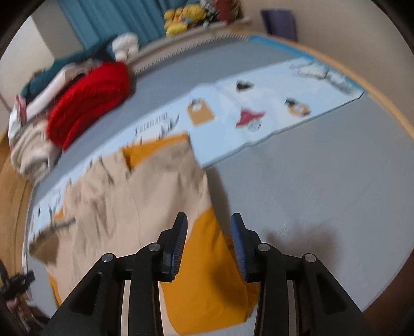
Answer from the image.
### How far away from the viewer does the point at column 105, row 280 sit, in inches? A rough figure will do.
2

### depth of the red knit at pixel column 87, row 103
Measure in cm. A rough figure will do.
56

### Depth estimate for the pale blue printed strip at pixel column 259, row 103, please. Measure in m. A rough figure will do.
0.36

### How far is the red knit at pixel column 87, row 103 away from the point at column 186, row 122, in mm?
588

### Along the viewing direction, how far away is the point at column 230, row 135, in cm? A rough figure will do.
33

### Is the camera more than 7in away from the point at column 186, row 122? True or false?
true

